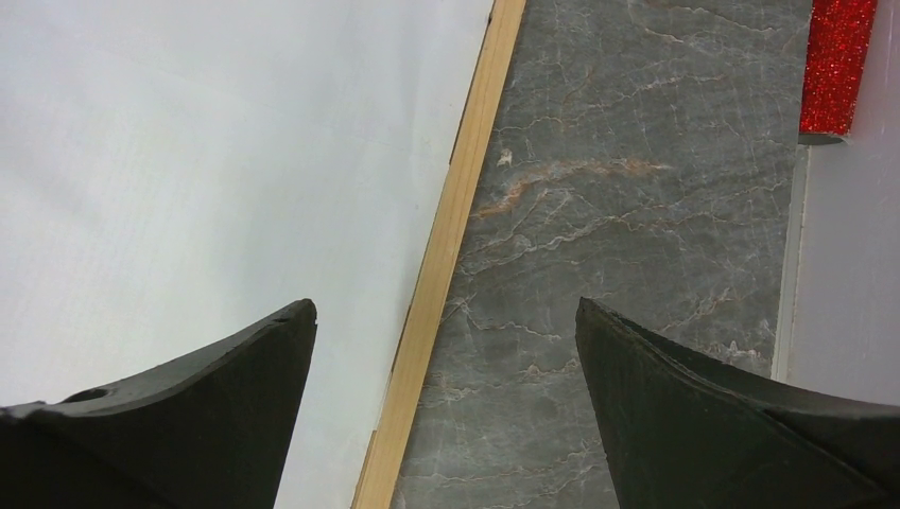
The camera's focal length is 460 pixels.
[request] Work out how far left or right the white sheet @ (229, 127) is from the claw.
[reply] Left: 10.9 centimetres
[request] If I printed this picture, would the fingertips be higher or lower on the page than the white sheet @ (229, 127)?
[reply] Lower
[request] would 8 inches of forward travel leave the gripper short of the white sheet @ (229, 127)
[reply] Nope
